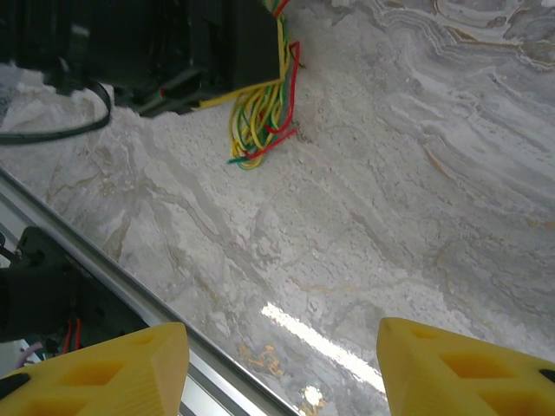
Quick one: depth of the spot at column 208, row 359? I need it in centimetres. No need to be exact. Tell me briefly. Estimated at 25 cm.
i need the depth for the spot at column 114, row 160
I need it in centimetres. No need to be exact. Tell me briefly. Around 33 cm.
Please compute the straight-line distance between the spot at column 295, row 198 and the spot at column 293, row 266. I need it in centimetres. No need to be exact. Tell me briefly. Around 5 cm.
